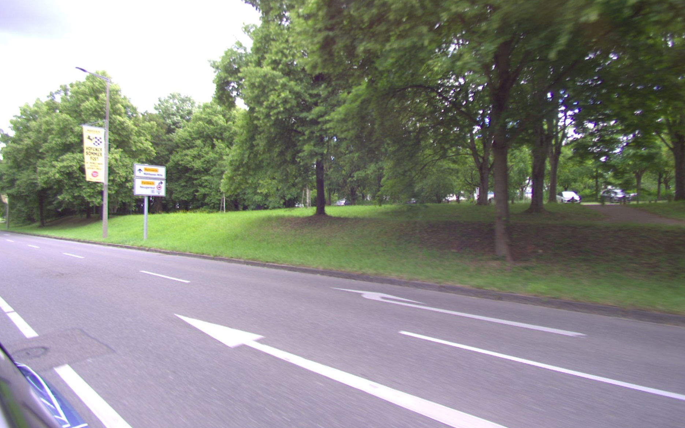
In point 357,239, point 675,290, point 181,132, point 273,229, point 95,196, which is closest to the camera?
point 675,290

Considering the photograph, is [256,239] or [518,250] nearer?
[518,250]

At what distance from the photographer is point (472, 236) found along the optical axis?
12145mm

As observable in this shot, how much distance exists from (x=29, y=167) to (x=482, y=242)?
5772 centimetres

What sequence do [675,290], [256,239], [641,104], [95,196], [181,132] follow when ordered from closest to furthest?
[675,290] < [641,104] < [256,239] < [95,196] < [181,132]

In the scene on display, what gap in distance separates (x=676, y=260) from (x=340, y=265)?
25.6ft

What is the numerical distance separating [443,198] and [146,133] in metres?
36.0

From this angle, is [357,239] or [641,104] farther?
[357,239]

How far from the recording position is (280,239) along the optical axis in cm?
1672

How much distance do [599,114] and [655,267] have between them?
432 centimetres

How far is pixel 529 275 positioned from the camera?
26.8ft

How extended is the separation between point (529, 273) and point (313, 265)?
5.53m

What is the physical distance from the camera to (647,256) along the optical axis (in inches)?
342

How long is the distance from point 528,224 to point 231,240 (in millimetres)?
12335

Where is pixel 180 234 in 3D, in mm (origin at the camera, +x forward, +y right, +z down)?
(21441, -9525, 1186)

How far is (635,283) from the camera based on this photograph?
23.6ft

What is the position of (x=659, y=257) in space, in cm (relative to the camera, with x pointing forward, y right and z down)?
(850, 733, 97)

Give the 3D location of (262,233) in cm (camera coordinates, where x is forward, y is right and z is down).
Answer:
(1858, -409, 96)

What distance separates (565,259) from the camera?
9307 millimetres

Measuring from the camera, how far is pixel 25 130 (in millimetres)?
47488

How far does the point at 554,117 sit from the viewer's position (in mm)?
8858

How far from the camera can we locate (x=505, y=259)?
9477mm

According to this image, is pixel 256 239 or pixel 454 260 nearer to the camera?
pixel 454 260
